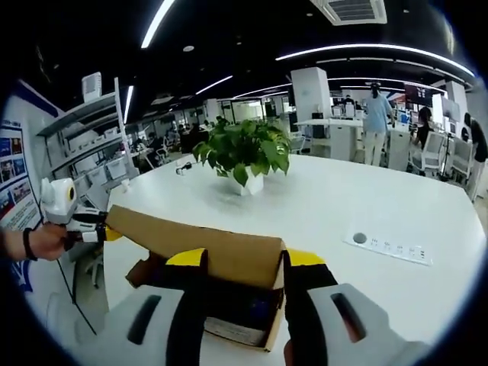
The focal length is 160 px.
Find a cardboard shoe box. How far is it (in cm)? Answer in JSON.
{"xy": [239, 276], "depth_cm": 9.8}
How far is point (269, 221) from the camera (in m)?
0.48
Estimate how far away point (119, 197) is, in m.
0.91
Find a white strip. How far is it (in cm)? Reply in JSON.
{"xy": [227, 78], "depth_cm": 473.9}
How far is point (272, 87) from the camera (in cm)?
527.5
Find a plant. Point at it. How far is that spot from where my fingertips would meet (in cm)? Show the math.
Where the fingertips would meet: at (258, 246), depth ~ 12.8 cm
Plant: at (256, 145), depth ~ 53.0 cm
Forward = object depth - fingertip depth = 53.0 - 12.8 = 40.2 cm
Right of the fingertips ~ 2.8 cm
Down from the fingertips ~ -17.3 cm
Distance = sqrt(forward**2 + right**2 + down**2) = sqrt(40.2**2 + 2.8**2 + (-17.3)**2) = 43.9 cm
